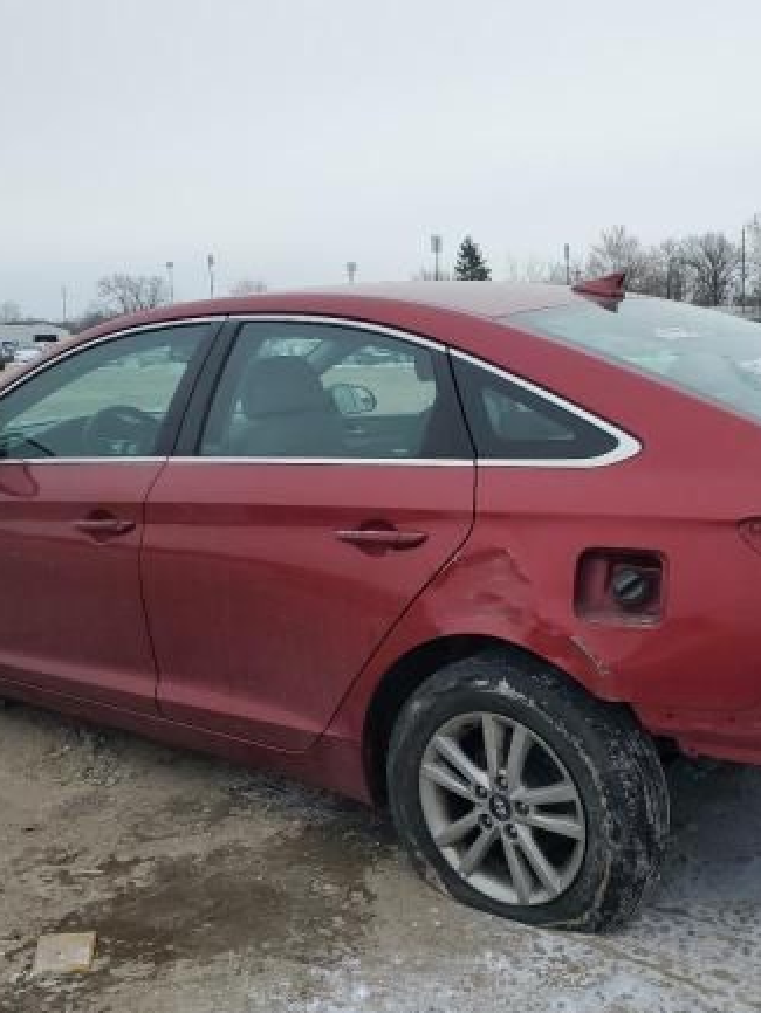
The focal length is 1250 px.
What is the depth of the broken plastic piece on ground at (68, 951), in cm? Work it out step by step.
Edges: (33, 954), (95, 952)
Physical size ≈ 15.3 cm
Apparent size = √((95 - 33)² + (954 - 952)²) = 62 px
Depth = focal length × physical size / apparent size = 1250 × 15.3 / 62 = 308.5 cm
